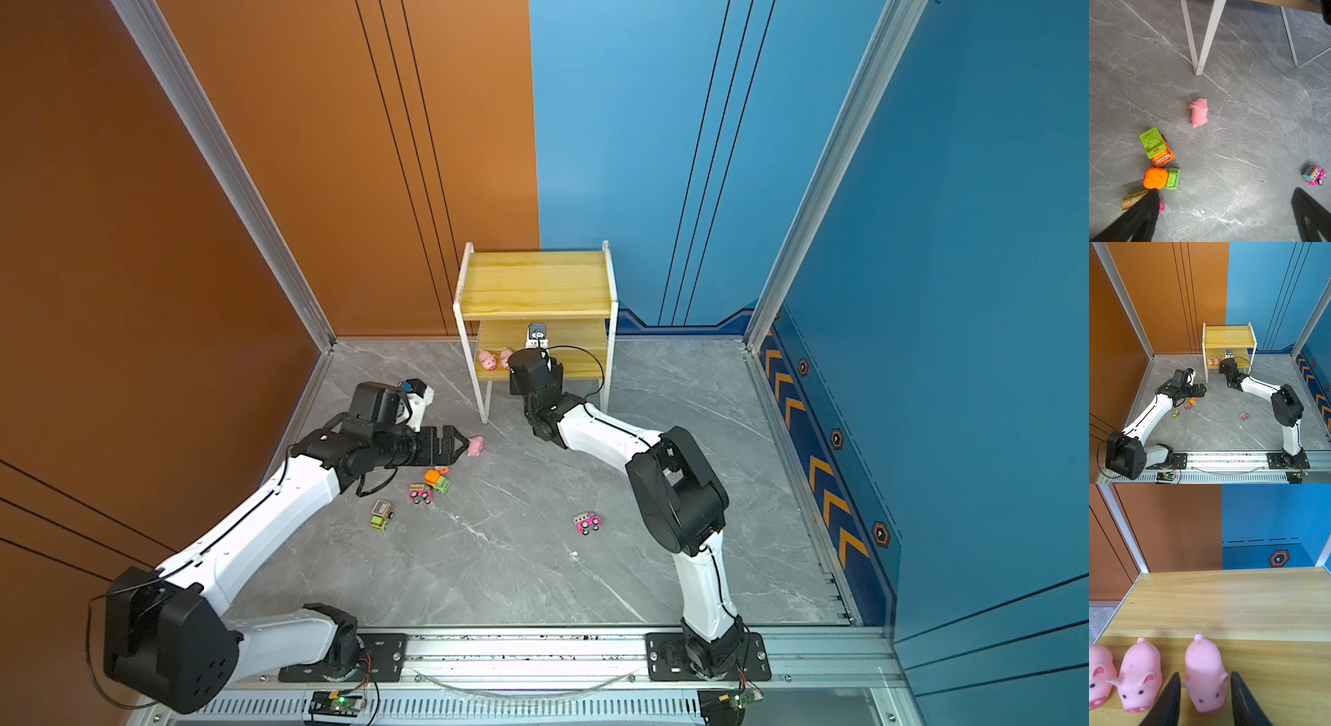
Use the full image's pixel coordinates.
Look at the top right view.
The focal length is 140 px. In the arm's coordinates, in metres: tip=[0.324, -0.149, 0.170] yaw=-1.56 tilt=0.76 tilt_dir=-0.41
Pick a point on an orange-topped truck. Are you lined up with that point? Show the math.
Orange-topped truck: pixel (1161, 178)
Going straight down, the gripper lands at: (1192, 168)
Gap right in the picture: about -0.047 m
Gap up in the picture: about -0.006 m
Picture right, in the arm's axes = (cos(yaw), sin(yaw)) = (cos(-1.56), sin(-1.56)) = (0.011, -1.000)
Picture up, in the arm's axes = (-sin(yaw), cos(yaw)) = (1.000, 0.011)
Move = gap right * picture right + gap up * picture up = -0.047 * (0.011, -1.000) + (-0.006) * (1.000, 0.011) = (-0.007, 0.047) m
New position = tip + move = (0.324, -0.149) + (-0.007, 0.047) = (0.317, -0.102) m
Length of the move = sqrt((-0.007)^2 + 0.047^2) = 0.048 m
Lined up (within 0.02 m)? 0.048 >= 0.02, so no
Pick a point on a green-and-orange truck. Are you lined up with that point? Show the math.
Green-and-orange truck: pixel (1156, 146)
Going straight down, the gripper lands at: (1192, 168)
Gap right in the picture: about -0.057 m
Gap up in the picture: about 0.034 m
Picture right, in the arm's axes = (cos(yaw), sin(yaw)) = (cos(-1.56), sin(-1.56)) = (0.011, -1.000)
Picture up, in the arm's axes = (-sin(yaw), cos(yaw)) = (1.000, 0.011)
Move = gap right * picture right + gap up * picture up = -0.057 * (0.011, -1.000) + 0.034 * (1.000, 0.011) = (0.033, 0.057) m
New position = tip + move = (0.324, -0.149) + (0.033, 0.057) = (0.357, -0.092) m
Length of the move = sqrt(0.033^2 + 0.057^2) = 0.066 m
Lined up (within 0.02 m)? 0.066 >= 0.02, so no
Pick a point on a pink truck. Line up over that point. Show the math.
Pink truck: pixel (1314, 175)
Going straight down, the gripper lands at: (1192, 168)
Gap right in the picture: about 0.266 m
Gap up in the picture: about -0.023 m
Picture right, in the arm's axes = (cos(yaw), sin(yaw)) = (cos(-1.56), sin(-1.56)) = (0.011, -1.000)
Picture up, in the arm's axes = (-sin(yaw), cos(yaw)) = (1.000, 0.011)
Move = gap right * picture right + gap up * picture up = 0.266 * (0.011, -1.000) + (-0.023) * (1.000, 0.011) = (-0.020, -0.266) m
New position = tip + move = (0.324, -0.149) + (-0.020, -0.266) = (0.304, -0.415) m
Length of the move = sqrt((-0.020)^2 + (-0.266)^2) = 0.267 m
Lined up already (within 0.02 m)? 0.267 >= 0.02, so no
